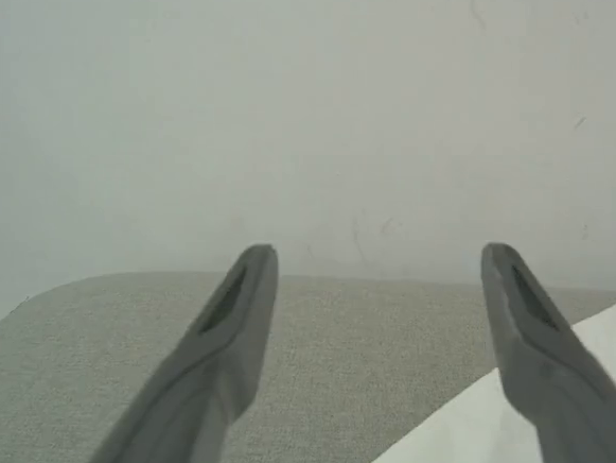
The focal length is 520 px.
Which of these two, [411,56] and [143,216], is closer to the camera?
[411,56]

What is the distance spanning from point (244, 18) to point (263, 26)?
0.82 inches

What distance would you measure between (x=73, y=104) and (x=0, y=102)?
0.287 feet

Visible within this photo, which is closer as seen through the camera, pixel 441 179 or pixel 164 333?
pixel 164 333

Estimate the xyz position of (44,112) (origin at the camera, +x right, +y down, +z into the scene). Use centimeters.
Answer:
(-29.7, -13.7, 63.8)

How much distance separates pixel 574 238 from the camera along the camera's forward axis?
0.574 m

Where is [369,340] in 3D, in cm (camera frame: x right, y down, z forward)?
(4.5, 7.9, 39.1)

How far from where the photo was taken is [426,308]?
1.425 ft

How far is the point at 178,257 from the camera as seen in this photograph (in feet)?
2.284

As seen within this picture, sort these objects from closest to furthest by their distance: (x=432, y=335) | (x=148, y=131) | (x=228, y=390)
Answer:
(x=228, y=390)
(x=432, y=335)
(x=148, y=131)

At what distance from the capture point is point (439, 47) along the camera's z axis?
0.510 m

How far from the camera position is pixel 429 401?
321mm

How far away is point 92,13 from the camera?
571 mm

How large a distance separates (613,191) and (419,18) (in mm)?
288

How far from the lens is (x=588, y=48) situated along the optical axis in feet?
1.567

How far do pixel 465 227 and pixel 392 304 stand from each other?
0.199m

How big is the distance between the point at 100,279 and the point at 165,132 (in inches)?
6.83

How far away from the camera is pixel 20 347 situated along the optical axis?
443 millimetres

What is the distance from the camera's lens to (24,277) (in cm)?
76.3

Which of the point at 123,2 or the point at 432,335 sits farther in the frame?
the point at 123,2

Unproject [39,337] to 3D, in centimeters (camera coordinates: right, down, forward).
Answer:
(-20.6, 8.1, 45.3)

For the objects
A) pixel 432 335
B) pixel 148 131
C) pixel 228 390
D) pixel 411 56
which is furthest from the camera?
pixel 148 131

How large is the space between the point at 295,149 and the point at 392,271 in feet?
0.622
